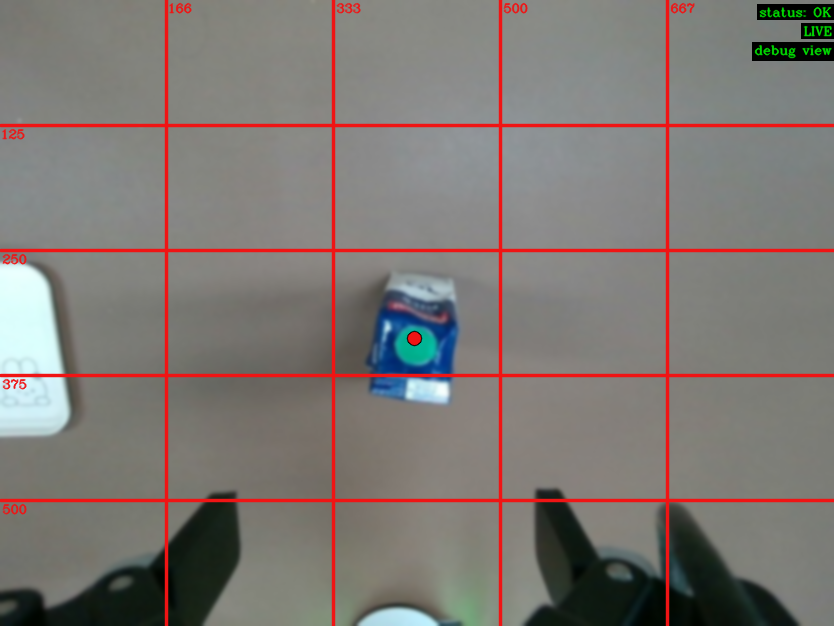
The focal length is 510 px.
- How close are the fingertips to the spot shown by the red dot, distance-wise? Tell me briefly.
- My estimate: 10.2 inches.
